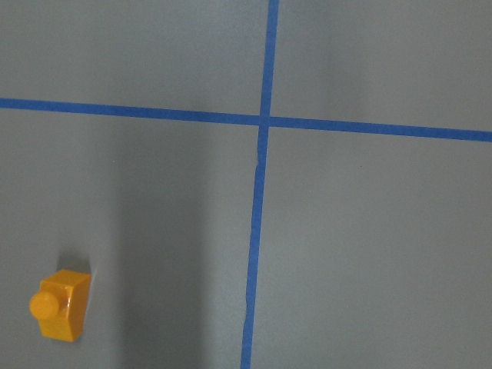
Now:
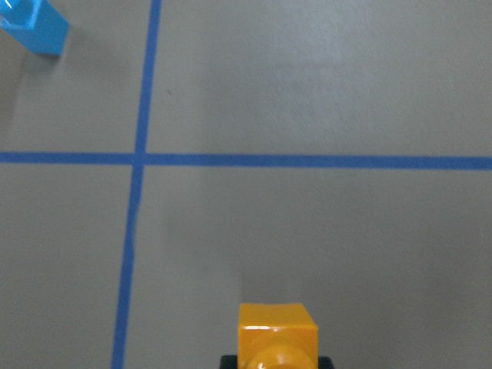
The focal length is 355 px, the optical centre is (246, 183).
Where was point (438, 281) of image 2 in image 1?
[84, 191]
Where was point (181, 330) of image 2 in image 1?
out of view
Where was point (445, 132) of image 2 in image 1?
[98, 84]
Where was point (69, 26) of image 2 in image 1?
out of view
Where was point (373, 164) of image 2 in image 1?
[46, 106]
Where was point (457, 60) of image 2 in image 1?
[114, 25]
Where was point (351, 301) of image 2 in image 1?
[26, 204]
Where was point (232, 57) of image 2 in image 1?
out of view
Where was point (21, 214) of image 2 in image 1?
out of view
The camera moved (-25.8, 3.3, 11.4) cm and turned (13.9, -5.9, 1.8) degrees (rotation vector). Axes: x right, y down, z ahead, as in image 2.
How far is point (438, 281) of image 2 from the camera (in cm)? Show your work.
Same point in image 1: (84, 191)
Lens distortion: small
With the camera's turn undone = (84, 191) rotated by (-13.9, 5.9, -1.8) degrees = (123, 282)
Shift in x = 123 − 438 = -315 px
Pixels from centre = 123 − 246 = -123 px
Depth = (focal length × move right − pixels from centre × move ahead) ÷ shift = (355 × (-25.8) − (-123) × 11.4) ÷ (-315) = (-9159 − (-1402.2)) ÷ (-315) = -7756.8 ÷ (-315) = 24.6 cm
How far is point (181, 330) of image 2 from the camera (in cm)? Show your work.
Same point in image 1: out of view, so can't triangulate
Estimated depth ≈ 26.0 cm
